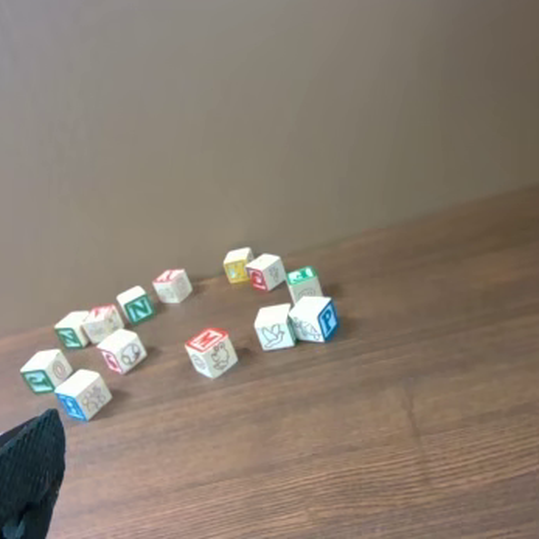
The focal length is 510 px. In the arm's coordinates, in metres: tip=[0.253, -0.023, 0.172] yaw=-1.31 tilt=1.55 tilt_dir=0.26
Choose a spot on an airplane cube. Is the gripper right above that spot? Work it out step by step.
Airplane cube: at (83, 392)
Spot straight below the gripper: below the picture
Gap right in the picture ~ -0.245 m
Gap up in the picture ~ 0.269 m
Picture right, in the arm's axes = (cos(yaw), sin(yaw)) = (cos(-1.31), sin(-1.31)) = (0.258, -0.966)
Picture up, in the arm's axes = (-sin(yaw), cos(yaw)) = (0.966, 0.258)
Move = gap right * picture right + gap up * picture up = -0.245 * (0.258, -0.966) + 0.269 * (0.966, 0.258) = (0.197, 0.306) m
Target = tip + move = (0.253, -0.023) + (0.197, 0.306) = (0.450, 0.283) m
Distance to move = sqrt(0.197**2 + 0.306**2) = 0.364 m
Lined up (within 0.02 m)? 0.364 >= 0.02, so no
